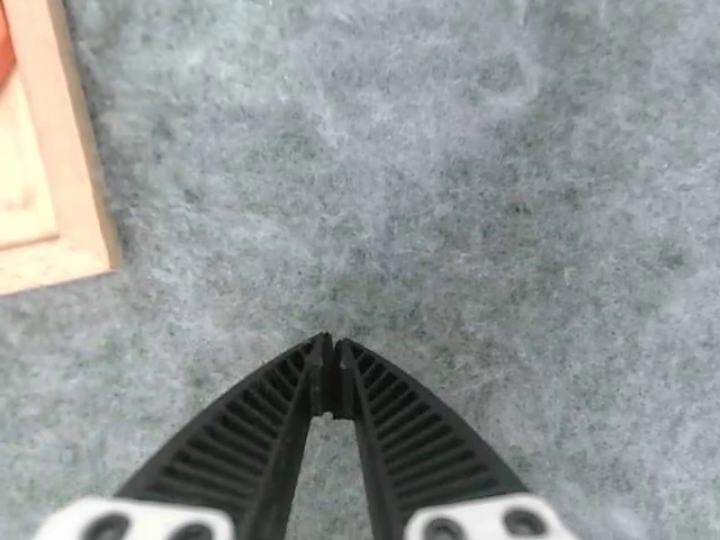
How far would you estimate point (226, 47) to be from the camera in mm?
131

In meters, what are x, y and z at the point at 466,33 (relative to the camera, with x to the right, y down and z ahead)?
(0.026, -0.064, 0.136)

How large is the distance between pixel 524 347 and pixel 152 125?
114 millimetres

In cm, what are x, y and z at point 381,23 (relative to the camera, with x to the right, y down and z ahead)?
(0.3, -6.5, 13.4)

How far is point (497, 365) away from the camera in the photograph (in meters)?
0.14

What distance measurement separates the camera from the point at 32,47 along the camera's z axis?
0.12m

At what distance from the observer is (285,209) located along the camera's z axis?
0.13 meters

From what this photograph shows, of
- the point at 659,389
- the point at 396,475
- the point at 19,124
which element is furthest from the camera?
the point at 659,389

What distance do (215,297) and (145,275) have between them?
1.8 cm

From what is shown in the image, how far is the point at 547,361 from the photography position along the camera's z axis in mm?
141

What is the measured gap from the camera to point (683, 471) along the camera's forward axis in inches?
5.78

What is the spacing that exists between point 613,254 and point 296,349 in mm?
92

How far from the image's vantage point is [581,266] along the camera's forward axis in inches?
5.57

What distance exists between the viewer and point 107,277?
0.13 meters

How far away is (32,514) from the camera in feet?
0.42

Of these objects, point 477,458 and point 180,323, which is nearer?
point 477,458

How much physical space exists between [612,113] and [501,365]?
0.252 ft

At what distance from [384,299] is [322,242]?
23 mm

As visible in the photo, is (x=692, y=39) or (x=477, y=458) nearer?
(x=477, y=458)

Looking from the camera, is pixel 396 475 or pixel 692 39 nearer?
pixel 396 475

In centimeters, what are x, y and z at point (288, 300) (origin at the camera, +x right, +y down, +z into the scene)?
(-2.2, 0.8, 13.3)

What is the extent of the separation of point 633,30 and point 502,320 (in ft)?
0.29

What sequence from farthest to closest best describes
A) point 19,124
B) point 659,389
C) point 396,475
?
point 659,389
point 19,124
point 396,475
